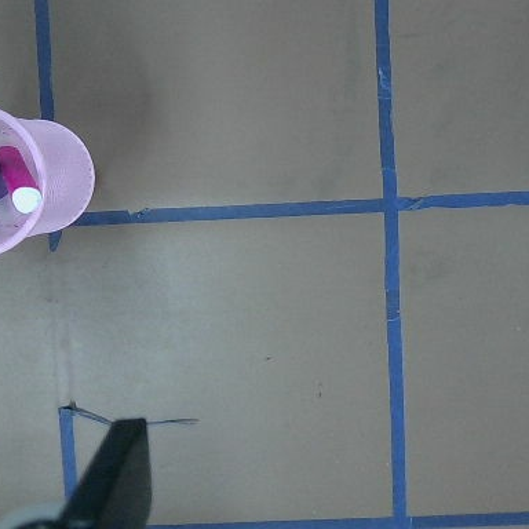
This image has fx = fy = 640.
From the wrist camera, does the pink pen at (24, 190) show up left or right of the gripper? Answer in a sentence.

To reach the pink pen at (24, 190), the hand has to go left.

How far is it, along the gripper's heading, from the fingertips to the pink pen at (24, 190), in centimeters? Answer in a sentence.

The forward distance from the fingertips along the tool axis to the pink pen at (24, 190) is 20 cm.

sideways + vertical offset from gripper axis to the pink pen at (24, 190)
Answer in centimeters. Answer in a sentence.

In the gripper frame, pointing the fingers straight at the pink pen at (24, 190) calls for a shift of 16 cm left and 4 cm up.

